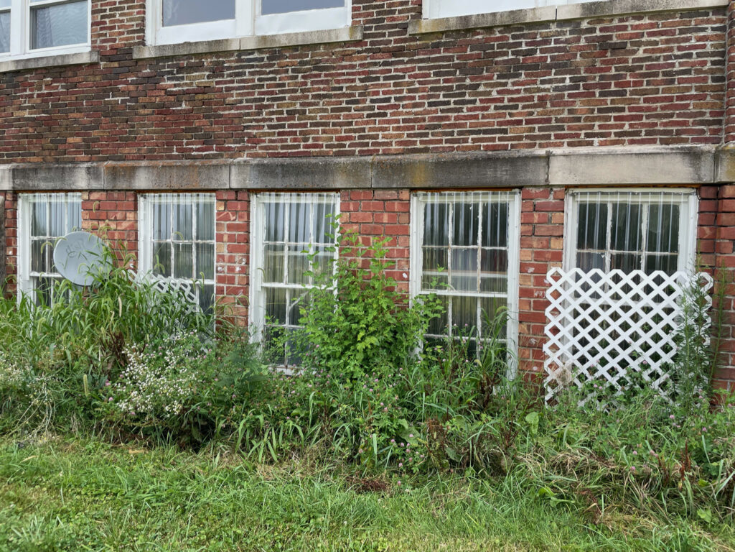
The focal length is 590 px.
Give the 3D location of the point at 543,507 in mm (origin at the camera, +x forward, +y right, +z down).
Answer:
(3680, 1104, 1451)

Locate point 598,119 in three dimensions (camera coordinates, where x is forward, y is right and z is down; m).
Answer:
(5.16, 2.03, -1.37)

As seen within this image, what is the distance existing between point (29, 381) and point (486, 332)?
404 centimetres

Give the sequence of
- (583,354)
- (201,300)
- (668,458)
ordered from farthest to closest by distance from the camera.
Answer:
1. (201,300)
2. (583,354)
3. (668,458)

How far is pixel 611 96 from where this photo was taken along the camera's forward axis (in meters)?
5.12

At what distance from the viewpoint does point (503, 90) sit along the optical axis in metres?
5.39

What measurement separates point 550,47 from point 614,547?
13.4 feet

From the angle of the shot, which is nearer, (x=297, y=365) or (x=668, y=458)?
(x=668, y=458)

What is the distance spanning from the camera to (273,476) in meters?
4.04

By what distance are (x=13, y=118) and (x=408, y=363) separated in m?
5.63

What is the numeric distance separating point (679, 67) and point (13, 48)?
24.2 ft

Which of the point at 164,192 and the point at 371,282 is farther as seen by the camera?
the point at 164,192

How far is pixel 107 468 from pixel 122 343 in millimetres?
1397

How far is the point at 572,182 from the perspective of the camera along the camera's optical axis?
5160 mm

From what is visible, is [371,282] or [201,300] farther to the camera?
[201,300]

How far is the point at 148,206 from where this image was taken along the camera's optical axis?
6.61m

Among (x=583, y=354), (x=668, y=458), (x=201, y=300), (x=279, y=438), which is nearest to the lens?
(x=668, y=458)

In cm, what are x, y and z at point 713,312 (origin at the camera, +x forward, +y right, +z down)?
(480, 283, 30)

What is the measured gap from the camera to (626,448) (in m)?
3.96

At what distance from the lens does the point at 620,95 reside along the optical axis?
16.7 feet

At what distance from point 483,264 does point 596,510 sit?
255 cm

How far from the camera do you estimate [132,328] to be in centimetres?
552

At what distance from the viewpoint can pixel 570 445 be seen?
3979mm
